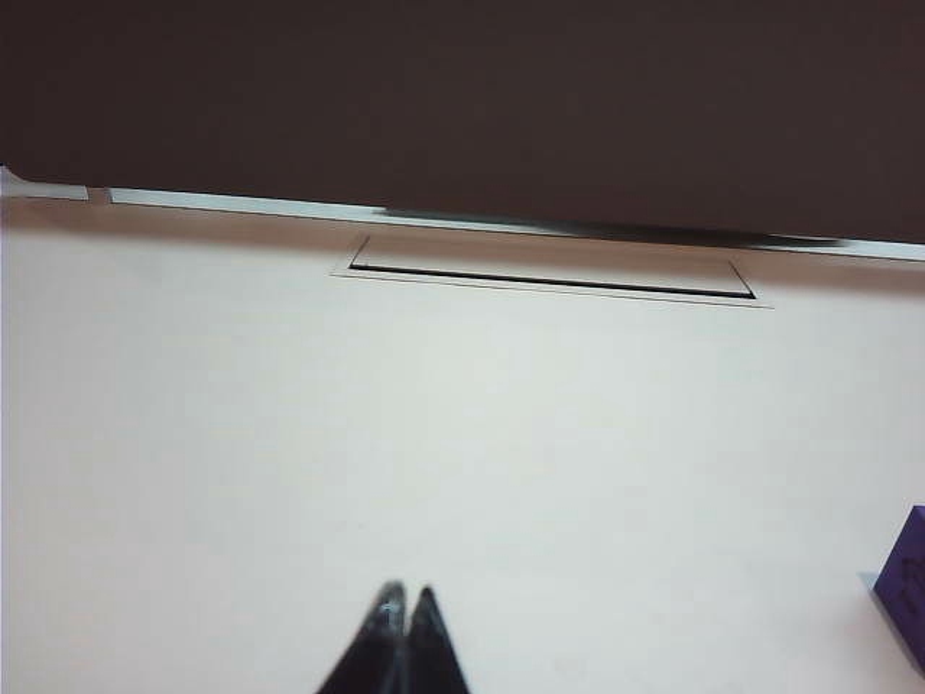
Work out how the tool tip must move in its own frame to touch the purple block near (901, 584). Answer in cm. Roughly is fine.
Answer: You'd move 19 cm right, 15 cm down and 14 cm forward.
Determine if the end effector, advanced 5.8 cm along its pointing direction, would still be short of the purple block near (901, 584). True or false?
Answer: True.
